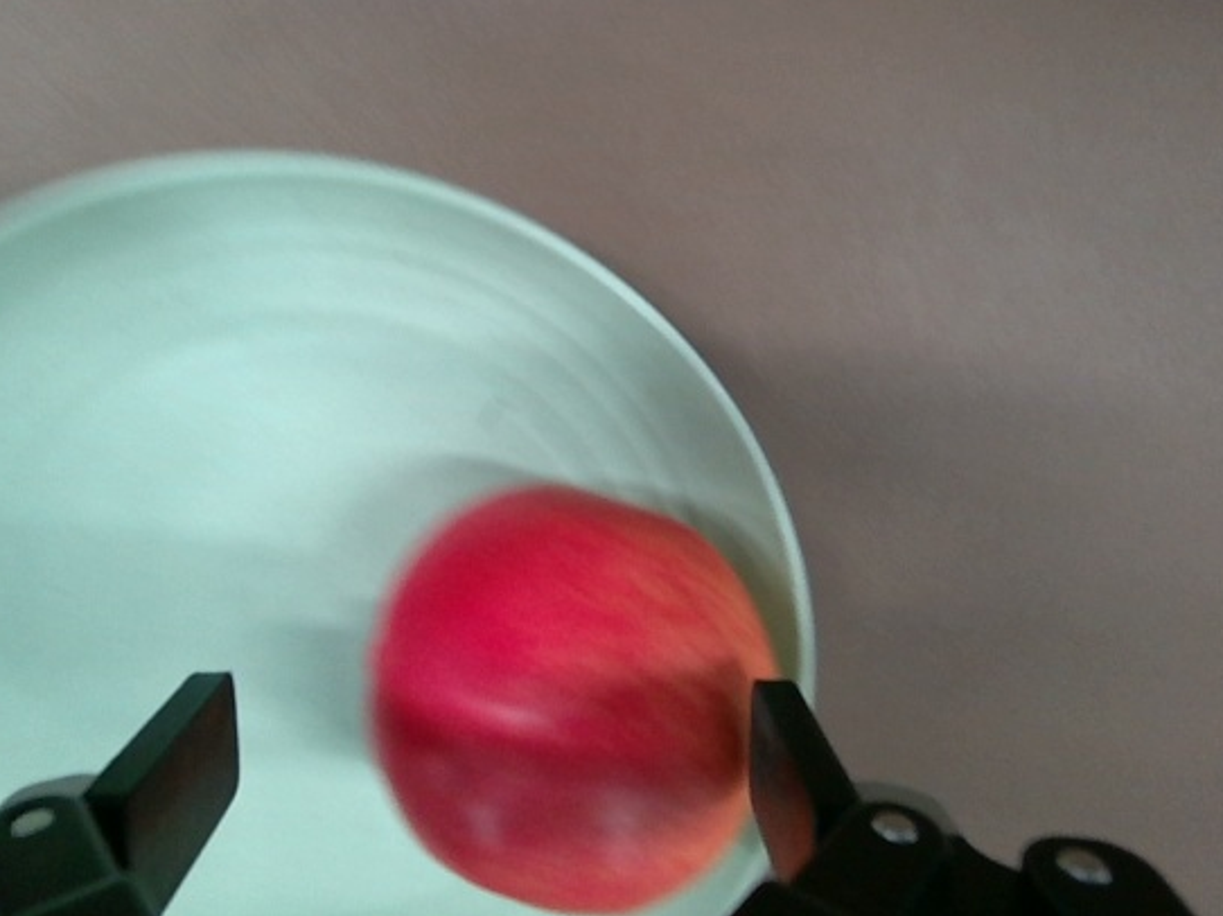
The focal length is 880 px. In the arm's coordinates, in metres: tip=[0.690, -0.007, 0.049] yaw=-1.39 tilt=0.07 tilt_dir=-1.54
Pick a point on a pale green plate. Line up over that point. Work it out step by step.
Pale green plate: pixel (154, 420)
Where the gripper would land: (501, 698)
Offset right in the picture ≈ -0.077 m
Offset up in the picture ≈ 0.048 m
Picture right, in the arm's axes = (cos(yaw), sin(yaw)) = (cos(-1.39), sin(-1.39)) = (0.180, -0.984)
Picture up, in the arm's axes = (-sin(yaw), cos(yaw)) = (0.984, 0.180)
Move = offset right × picture right + offset up × picture up = -0.077 × (0.180, -0.984) + 0.048 × (0.984, 0.180) = (0.033, 0.084) m
Target = tip + move = (0.690, -0.007) + (0.033, 0.084) = (0.723, 0.077) m
Length of the move = √(0.033² + 0.084²) = 0.090 m
Lined up to begin with (within 0.02 m)? 0.090 ≥ 0.02, so no
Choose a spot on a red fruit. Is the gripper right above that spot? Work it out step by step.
Red fruit: pixel (569, 653)
Where the gripper would land: (501, 698)
Offset right in the picture ≈ 0.012 m
Offset up in the picture ≈ 0.014 m
Picture right, in the arm's axes = (cos(yaw), sin(yaw)) = (cos(-1.39), sin(-1.39)) = (0.180, -0.984)
Picture up, in the arm's axes = (-sin(yaw), cos(yaw)) = (0.984, 0.180)
Move = offset right × picture right + offset up × picture up = 0.012 × (0.180, -0.984) + 0.014 × (0.984, 0.180) = (0.016, -0.009) m
Target = tip + move = (0.690, -0.007) + (0.016, -0.009) = (0.706, -0.016) m
Length of the move = √(0.016² + (-0.009)²) = 0.018 m
Lined up (within 0.02 m)? 0.018 < 0.02, so yes
